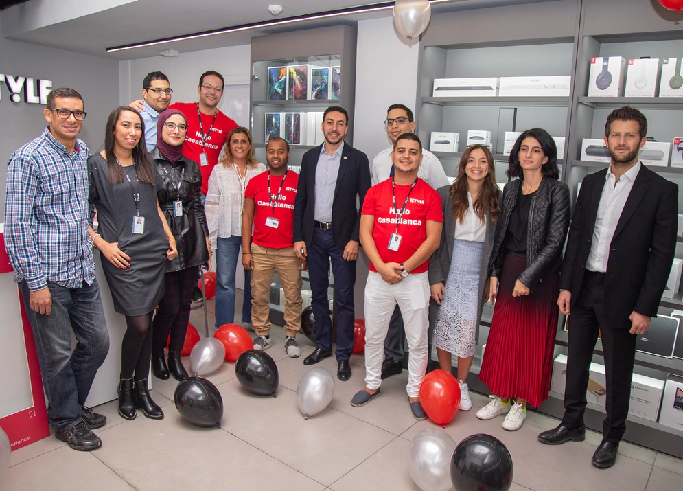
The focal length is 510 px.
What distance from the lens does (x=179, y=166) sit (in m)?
3.26

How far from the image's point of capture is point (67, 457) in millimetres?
2615

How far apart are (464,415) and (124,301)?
220 centimetres

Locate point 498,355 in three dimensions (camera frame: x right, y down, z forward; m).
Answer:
(0.99, 0.69, 3.19)

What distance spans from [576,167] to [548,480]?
1.91m

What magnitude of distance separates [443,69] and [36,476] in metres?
3.77

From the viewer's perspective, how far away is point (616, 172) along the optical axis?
8.84 ft

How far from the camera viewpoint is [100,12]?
4.55m

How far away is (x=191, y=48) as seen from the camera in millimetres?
6078

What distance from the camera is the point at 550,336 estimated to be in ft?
10.1

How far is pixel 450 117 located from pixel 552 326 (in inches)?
74.8

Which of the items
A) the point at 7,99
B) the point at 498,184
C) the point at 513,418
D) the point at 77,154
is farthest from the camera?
the point at 7,99

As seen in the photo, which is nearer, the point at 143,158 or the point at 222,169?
the point at 143,158

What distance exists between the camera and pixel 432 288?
10.8ft

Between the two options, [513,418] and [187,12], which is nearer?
[513,418]

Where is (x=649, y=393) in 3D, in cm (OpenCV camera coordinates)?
(181, 87, 298)

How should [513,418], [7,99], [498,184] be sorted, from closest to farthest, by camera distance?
[513,418]
[498,184]
[7,99]

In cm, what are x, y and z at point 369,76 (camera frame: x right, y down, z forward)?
(25, -147, 442)

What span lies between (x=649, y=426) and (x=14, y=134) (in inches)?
277

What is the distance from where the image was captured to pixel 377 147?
446cm

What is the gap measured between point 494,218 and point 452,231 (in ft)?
0.89

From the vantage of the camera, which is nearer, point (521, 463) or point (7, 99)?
point (521, 463)

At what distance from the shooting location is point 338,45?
4316mm
